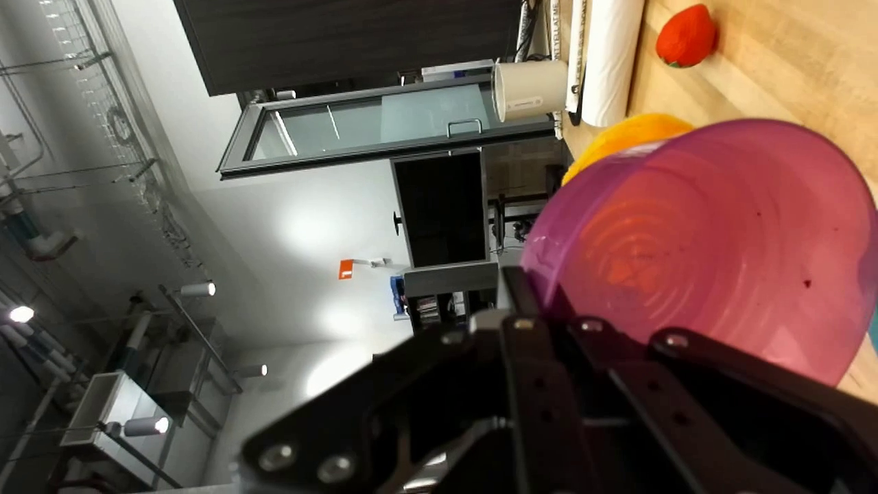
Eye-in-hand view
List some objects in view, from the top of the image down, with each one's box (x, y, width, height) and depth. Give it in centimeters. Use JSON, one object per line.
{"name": "white paper roll", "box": [581, 0, 63, 127], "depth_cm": 54.0}
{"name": "beige cup", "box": [492, 60, 75, 62], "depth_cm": 82.0}
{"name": "glass door", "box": [219, 75, 335, 104], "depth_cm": 437.6}
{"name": "yellow plush object", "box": [562, 114, 132, 71], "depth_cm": 36.3}
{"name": "black monitor", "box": [392, 152, 96, 116], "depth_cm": 459.1}
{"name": "orange sign", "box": [338, 259, 15, 21], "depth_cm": 532.4}

